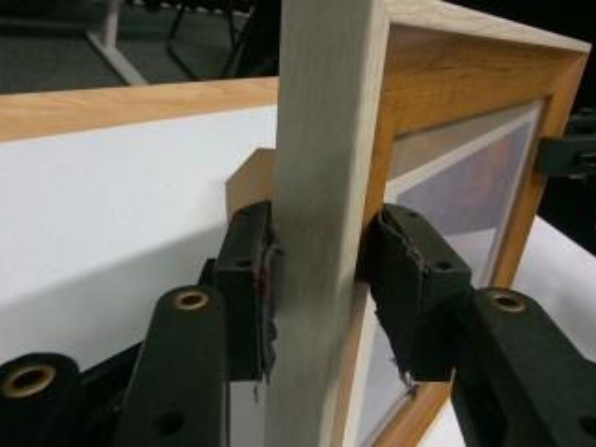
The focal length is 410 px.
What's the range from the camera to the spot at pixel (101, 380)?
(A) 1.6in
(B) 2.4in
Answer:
(B) 2.4in
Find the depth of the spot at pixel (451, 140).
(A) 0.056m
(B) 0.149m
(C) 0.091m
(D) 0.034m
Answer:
(B) 0.149m
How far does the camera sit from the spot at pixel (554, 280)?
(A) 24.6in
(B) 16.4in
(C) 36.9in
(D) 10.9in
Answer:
(B) 16.4in
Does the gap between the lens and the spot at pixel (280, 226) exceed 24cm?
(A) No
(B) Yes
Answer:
(A) No
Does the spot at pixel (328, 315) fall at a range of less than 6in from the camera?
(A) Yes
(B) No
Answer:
(A) Yes
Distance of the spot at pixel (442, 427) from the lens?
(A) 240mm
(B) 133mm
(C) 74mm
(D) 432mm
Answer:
(A) 240mm
